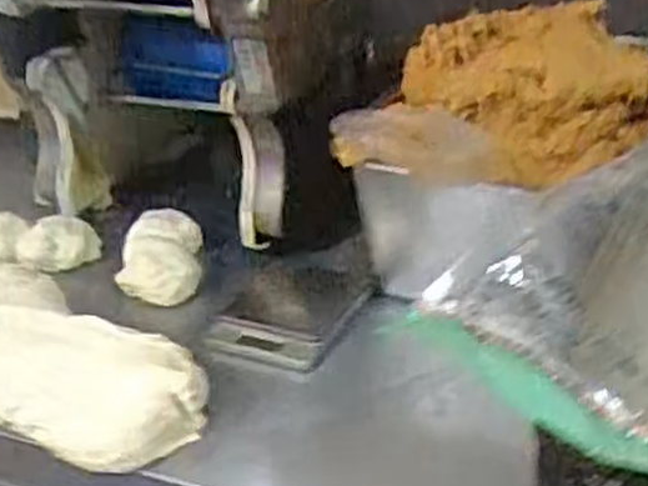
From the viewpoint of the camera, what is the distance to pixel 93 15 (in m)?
0.965

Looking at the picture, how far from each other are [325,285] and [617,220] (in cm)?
53.0

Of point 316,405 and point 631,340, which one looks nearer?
point 631,340

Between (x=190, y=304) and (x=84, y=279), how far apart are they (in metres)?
0.121

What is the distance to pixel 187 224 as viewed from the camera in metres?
0.983

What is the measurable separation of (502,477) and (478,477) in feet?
0.076

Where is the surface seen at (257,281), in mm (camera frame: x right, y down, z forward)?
(-64, 39, 990)

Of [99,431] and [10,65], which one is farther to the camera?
[10,65]

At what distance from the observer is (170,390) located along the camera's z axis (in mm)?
762

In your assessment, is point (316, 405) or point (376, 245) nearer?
point (316, 405)

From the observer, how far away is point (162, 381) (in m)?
0.764

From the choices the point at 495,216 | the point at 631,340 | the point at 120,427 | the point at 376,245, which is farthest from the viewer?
the point at 376,245

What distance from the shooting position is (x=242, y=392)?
2.767 feet

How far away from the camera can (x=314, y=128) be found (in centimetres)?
90.7

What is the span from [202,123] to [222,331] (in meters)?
0.287

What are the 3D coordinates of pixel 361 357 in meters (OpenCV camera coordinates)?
(0.033, 0.098, 0.845)

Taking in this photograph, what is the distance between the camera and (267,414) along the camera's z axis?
823 mm

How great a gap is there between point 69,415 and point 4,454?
101mm

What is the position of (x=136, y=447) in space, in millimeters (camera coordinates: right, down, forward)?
(-137, 151, 739)

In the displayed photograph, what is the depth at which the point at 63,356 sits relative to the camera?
0.803m

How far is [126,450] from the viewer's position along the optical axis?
0.738m

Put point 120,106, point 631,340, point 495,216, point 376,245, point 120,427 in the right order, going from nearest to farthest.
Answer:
point 631,340
point 120,427
point 495,216
point 376,245
point 120,106

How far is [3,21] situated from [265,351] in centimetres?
40.0
